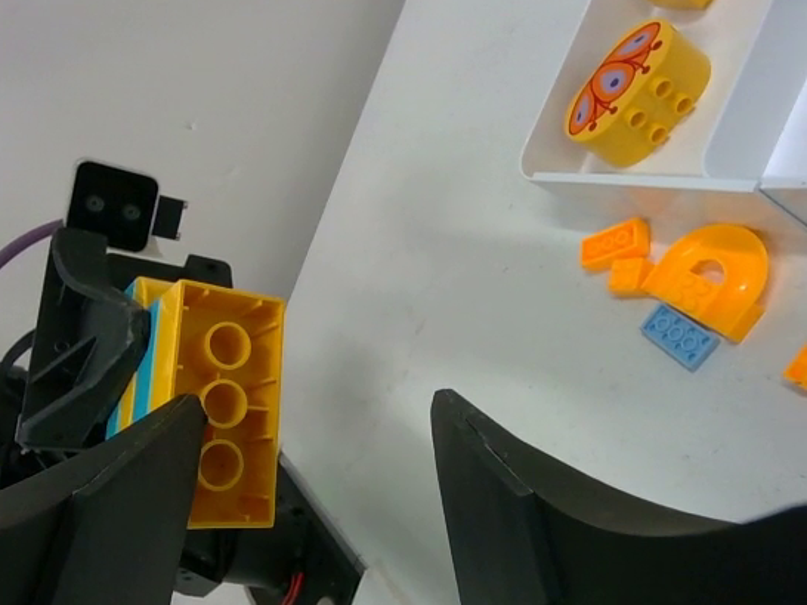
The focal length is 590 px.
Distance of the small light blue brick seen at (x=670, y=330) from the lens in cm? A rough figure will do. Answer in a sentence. The camera is separated from the small light blue brick seen at (x=670, y=330) by 25 cm.
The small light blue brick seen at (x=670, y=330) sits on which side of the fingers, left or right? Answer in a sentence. Aligning the TCP with the small light blue brick seen at (x=670, y=330) requires a shift to the right.
